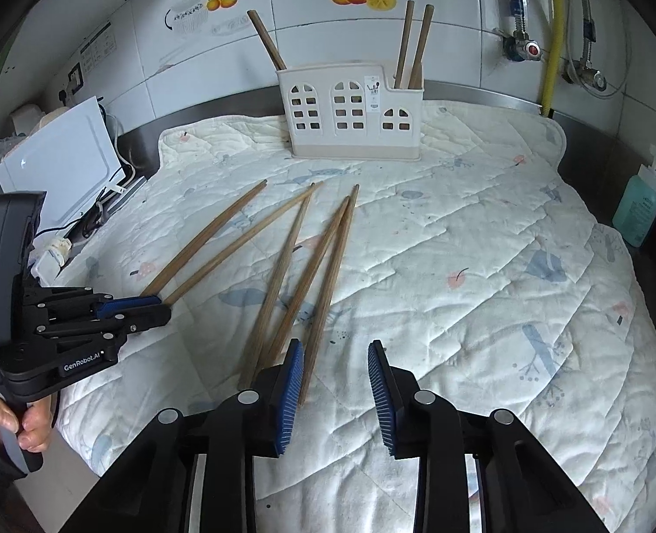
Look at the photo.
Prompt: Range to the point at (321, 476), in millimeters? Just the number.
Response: 105

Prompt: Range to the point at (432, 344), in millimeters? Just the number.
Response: 151

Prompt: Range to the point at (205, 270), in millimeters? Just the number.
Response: 223

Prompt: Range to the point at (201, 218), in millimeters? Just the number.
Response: 289

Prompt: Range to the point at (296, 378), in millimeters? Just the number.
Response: 97

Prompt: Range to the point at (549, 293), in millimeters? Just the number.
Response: 161

